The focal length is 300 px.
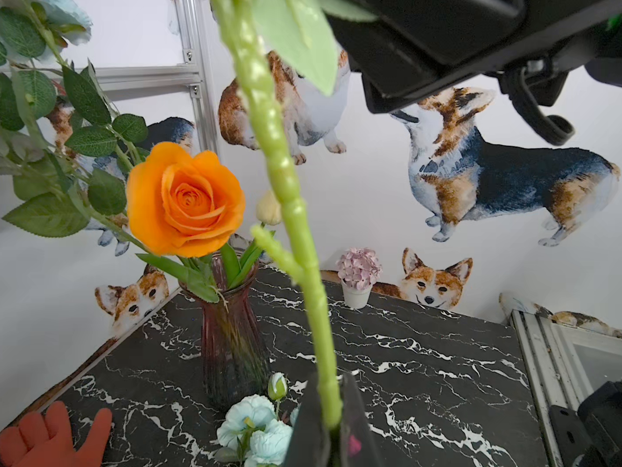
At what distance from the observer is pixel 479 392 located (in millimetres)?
465

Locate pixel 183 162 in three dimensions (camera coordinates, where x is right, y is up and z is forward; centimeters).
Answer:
(-8.6, 4.6, 20.8)

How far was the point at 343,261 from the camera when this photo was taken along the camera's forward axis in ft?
1.970

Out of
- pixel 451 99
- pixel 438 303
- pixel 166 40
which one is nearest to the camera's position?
pixel 451 99

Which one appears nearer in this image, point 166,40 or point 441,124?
point 441,124

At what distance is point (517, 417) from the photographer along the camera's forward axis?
43.1 cm

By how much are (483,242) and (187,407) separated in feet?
1.929

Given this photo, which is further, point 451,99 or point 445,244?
point 445,244

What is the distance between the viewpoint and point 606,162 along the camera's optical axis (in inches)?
17.20

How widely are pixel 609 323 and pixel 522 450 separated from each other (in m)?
0.341

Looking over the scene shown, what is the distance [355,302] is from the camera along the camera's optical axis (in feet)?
2.031

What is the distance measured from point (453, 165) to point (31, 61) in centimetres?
59.1

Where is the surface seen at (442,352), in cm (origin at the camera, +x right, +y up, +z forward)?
(24.1, -20.2, 52.9)

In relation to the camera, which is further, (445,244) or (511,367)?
(445,244)

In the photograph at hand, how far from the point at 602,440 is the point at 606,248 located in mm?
337

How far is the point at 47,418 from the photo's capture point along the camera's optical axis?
1.478 ft

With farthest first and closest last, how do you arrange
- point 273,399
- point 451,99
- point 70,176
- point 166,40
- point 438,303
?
point 438,303
point 166,40
point 451,99
point 273,399
point 70,176

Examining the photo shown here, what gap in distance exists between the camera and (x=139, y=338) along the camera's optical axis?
58.2cm

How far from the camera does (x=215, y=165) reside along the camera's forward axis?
21.2 centimetres

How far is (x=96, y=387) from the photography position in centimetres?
50.1

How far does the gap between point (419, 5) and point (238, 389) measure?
18.10 inches

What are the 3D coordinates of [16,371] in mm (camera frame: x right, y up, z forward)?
(-423, -187, 467)

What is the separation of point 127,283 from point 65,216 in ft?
1.176
